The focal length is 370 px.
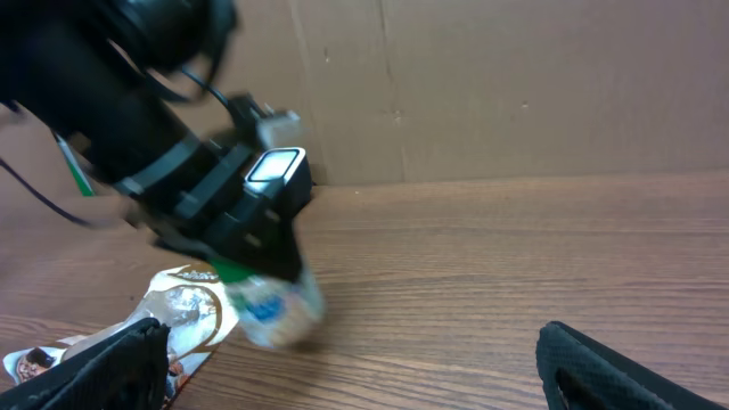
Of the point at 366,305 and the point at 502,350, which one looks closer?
the point at 502,350

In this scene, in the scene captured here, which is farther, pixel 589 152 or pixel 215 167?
pixel 589 152

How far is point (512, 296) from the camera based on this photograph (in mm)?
356

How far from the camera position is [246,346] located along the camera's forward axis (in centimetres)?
35.8

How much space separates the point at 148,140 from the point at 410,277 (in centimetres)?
29.2

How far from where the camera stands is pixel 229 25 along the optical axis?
22.6cm

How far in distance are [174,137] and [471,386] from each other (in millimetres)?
271

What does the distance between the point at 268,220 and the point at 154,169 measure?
0.072 m

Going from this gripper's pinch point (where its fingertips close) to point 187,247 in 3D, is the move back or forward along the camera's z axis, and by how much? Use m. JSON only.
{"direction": "forward", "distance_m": 0.134}

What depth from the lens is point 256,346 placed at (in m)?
0.356

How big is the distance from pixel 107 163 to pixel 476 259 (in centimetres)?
35.6

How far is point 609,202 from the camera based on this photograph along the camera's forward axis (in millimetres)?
478

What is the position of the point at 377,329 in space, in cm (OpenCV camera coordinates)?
(1.5, 11.9, 34.8)

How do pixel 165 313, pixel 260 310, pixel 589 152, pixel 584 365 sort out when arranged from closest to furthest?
1. pixel 584 365
2. pixel 260 310
3. pixel 165 313
4. pixel 589 152

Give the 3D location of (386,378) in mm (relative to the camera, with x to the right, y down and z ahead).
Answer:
(21, 142, 298)

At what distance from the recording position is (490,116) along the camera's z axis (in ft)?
1.842

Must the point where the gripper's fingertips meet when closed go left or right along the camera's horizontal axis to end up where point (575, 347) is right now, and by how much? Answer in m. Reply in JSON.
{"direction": "right", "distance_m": 0.047}

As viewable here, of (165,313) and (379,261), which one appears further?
(379,261)

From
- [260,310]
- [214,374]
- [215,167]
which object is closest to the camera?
[215,167]

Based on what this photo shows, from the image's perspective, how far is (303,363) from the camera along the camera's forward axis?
12.87 inches

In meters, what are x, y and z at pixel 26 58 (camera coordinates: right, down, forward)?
(-0.159, -0.069, 0.174)

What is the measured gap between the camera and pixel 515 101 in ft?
1.773

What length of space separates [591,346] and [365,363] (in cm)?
26.6

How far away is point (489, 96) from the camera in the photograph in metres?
0.548

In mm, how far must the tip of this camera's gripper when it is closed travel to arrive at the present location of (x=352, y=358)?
249

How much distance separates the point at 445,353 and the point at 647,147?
44.3 centimetres

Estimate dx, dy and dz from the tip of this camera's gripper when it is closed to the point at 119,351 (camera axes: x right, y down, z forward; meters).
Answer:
(-0.050, -0.004, -0.019)
